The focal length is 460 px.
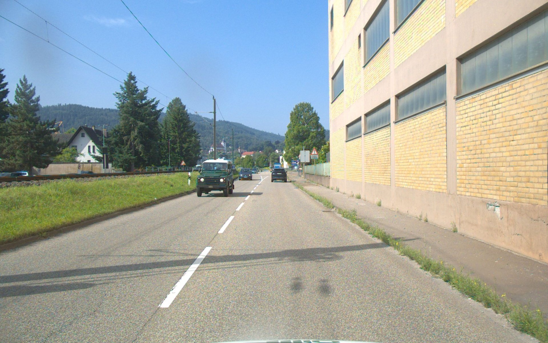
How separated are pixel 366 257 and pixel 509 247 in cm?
260

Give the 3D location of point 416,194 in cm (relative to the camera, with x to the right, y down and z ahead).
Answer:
(404, 72, 1350)

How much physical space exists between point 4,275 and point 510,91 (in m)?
8.66

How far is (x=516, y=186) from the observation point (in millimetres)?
7960

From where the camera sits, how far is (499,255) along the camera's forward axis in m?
7.70

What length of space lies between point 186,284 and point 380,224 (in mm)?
7119

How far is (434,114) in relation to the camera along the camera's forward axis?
11949mm

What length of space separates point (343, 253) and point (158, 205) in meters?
12.4

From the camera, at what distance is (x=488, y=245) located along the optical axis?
8.60m

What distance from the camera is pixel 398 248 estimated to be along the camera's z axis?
353 inches

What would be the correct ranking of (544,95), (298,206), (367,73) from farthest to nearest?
(367,73), (298,206), (544,95)

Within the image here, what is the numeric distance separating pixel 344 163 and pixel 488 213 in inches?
706

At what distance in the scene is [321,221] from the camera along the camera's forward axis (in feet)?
44.7

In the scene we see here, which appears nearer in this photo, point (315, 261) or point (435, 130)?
point (315, 261)

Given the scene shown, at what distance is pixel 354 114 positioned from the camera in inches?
924

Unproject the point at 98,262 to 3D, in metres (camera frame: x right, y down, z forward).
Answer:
(-2.96, 1.46, 7.59)

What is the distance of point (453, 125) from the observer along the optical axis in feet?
35.3

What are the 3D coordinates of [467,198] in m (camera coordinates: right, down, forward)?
(4.11, 0.62, 9.99)

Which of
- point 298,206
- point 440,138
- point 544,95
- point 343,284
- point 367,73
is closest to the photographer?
point 343,284

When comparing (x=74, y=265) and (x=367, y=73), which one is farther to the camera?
(x=367, y=73)

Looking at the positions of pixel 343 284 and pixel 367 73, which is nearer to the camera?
pixel 343 284

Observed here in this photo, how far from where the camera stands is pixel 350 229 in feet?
39.2

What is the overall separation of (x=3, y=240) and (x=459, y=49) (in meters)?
10.1
